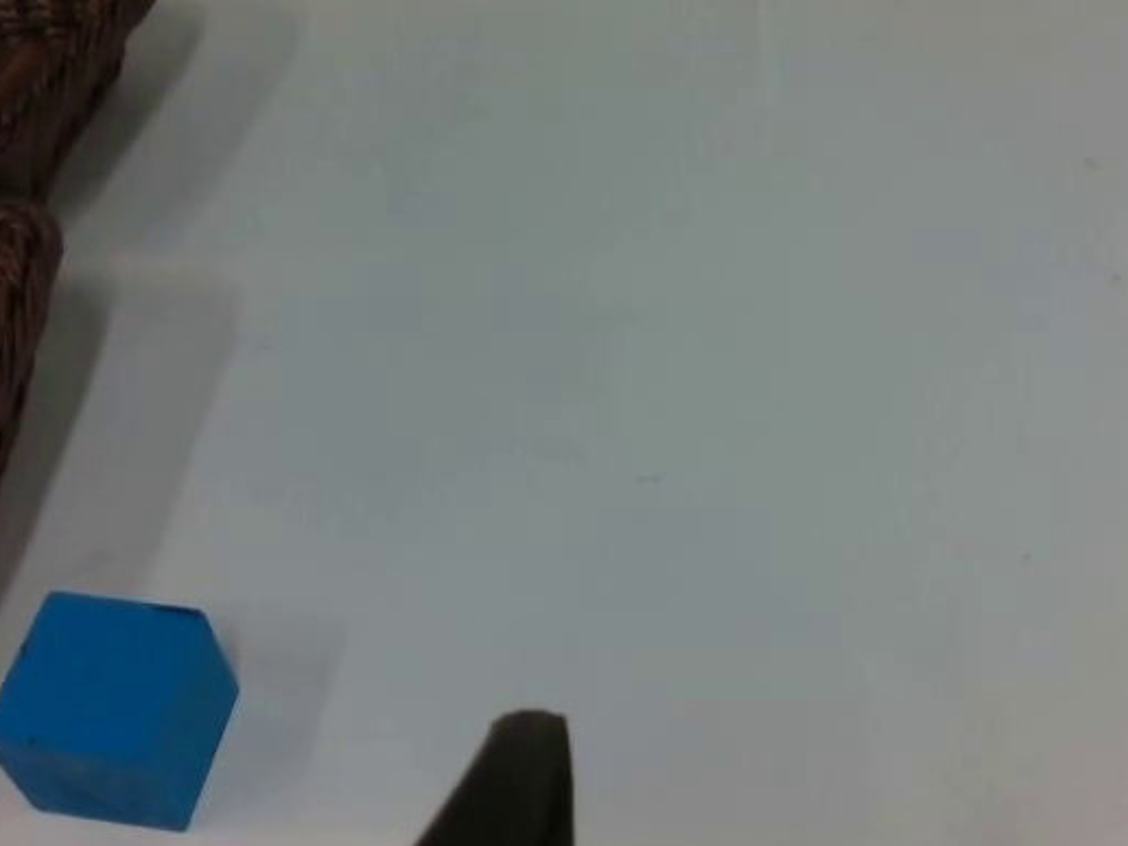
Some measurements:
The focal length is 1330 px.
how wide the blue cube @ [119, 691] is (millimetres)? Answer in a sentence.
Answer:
It's about 64 mm across.
